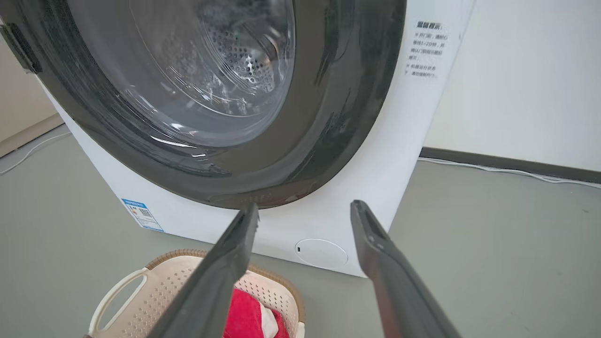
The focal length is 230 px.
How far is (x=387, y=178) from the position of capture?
1.005 ft

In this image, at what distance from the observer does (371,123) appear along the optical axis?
0.216m

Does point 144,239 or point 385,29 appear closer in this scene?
point 385,29

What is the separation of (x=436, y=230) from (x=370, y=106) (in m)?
0.536

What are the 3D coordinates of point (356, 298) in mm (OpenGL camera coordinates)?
(114, -269, -474)

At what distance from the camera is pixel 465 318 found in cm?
44.3

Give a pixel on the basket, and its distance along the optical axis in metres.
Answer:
[154,287], 0.414 metres

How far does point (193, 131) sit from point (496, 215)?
791 mm

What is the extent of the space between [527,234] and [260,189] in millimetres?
721

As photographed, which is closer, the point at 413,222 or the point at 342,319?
the point at 342,319

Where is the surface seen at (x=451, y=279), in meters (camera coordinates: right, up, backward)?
(0.336, -0.245, -0.502)

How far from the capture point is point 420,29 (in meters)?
0.196

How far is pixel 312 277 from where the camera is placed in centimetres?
50.6

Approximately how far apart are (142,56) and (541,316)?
2.849 ft

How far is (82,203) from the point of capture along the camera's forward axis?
66.6 cm

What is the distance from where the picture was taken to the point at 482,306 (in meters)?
0.459

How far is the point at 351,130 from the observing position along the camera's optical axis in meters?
0.225

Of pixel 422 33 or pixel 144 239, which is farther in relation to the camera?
pixel 144 239
